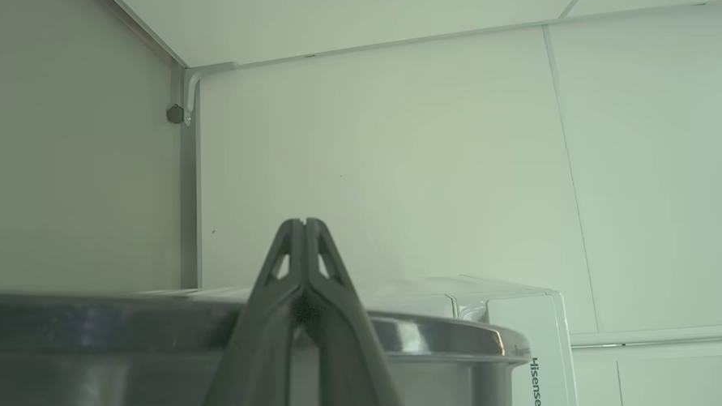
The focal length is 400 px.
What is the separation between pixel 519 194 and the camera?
1080mm

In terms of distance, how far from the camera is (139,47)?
1060 mm

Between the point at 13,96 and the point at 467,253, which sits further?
the point at 467,253

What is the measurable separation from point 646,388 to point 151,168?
4.360 ft

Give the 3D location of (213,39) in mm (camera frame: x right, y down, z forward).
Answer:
(-428, -478, 1075)

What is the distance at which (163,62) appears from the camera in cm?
119.1

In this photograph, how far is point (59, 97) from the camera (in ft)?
2.40

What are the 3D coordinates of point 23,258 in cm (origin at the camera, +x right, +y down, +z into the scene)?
(-59.6, 10.4, 62.2)

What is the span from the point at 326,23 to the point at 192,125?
0.56 m

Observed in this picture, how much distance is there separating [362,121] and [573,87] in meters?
0.56

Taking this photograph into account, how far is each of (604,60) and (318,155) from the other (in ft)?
2.65

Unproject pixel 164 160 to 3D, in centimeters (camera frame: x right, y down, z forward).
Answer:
(-60.7, -12.7, 114.9)

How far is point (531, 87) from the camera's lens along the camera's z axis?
1119mm

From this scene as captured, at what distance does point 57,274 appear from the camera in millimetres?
698

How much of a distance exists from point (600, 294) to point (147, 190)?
117.5cm

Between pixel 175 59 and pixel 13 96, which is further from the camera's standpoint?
pixel 175 59

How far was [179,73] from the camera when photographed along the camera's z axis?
1.25 metres

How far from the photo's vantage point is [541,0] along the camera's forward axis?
39.04 inches

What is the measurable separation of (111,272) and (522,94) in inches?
44.87

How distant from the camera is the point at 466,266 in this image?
1067 mm

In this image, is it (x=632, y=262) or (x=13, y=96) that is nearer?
(x=13, y=96)
